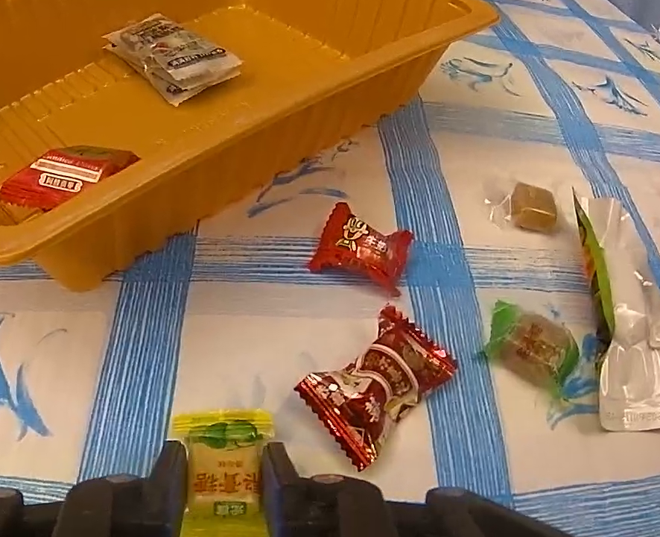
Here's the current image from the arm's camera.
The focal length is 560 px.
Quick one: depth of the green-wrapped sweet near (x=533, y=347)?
7.6 inches

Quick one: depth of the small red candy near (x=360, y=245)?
8.4 inches

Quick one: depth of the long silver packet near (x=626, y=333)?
7.7 inches

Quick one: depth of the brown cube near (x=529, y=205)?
9.8 inches

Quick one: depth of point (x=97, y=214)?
5.8 inches

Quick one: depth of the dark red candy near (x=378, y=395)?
6.8 inches

